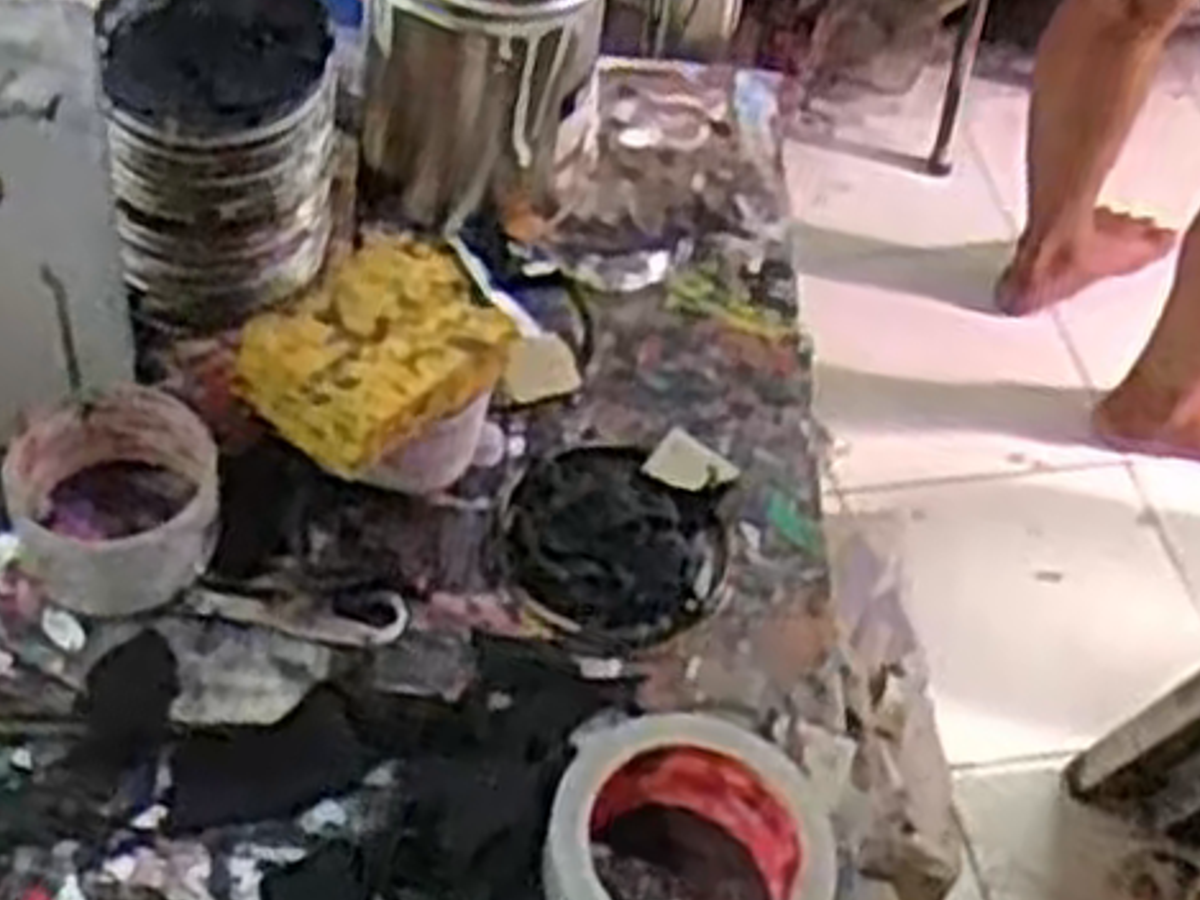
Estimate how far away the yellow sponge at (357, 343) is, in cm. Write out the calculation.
Edges: (271, 430), (471, 282)
Actual size: about 9.9 cm
Size in pixels = sqrt((471 - 271)^2 + (430 - 282)^2) = 249 px
Focal length: about 1850 px
Distance = focal length * actual size / size in pixels = 1850 * 9.9 / 249 = 73.6 cm
